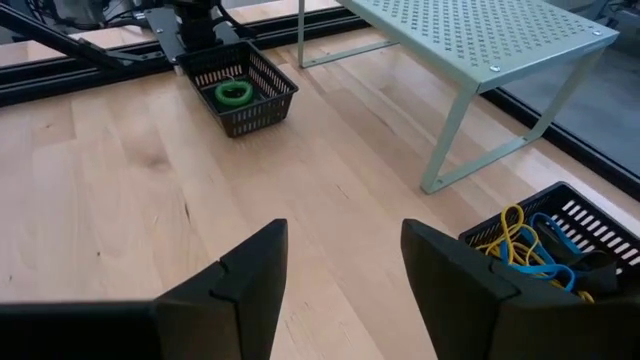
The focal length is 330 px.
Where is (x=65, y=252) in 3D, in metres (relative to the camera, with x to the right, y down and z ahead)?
(-0.245, 0.072, 0.311)

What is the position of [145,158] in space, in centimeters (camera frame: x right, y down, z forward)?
(-21.3, -2.4, 39.8)

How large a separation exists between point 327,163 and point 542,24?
28.8 cm

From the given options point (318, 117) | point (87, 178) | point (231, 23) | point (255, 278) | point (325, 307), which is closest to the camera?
point (255, 278)

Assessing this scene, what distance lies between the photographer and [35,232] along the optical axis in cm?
32.3

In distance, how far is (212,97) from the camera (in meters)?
0.478

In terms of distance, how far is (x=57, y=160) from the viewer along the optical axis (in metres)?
0.387

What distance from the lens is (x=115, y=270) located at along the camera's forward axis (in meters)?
0.302

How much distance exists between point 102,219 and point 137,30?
432mm

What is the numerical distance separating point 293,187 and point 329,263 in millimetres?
103

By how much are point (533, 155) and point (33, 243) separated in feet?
1.955

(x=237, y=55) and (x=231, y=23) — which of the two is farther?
(x=231, y=23)

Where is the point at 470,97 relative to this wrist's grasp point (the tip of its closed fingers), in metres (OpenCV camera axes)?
(0.123, -0.089, 0.175)

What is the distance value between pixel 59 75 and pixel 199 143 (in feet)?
0.825

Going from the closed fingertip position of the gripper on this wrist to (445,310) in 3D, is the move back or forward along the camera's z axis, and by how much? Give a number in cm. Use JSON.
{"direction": "back", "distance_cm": 3.0}

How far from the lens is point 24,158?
1.268 ft

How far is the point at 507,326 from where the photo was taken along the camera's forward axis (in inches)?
2.28

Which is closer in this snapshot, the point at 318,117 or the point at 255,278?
the point at 255,278

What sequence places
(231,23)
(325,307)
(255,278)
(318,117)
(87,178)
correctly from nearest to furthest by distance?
(255,278)
(325,307)
(87,178)
(318,117)
(231,23)

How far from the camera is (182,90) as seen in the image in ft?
1.620

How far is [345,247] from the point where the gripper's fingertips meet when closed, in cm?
23.1

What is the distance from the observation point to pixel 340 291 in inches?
11.90

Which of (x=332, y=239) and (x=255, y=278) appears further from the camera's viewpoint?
(x=332, y=239)

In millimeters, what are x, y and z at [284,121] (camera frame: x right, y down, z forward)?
(-48, -80, 459)

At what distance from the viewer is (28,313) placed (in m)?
0.034

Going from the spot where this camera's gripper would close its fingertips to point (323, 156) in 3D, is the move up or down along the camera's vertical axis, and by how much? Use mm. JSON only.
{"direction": "up", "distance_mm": 46}

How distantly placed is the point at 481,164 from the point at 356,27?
401mm
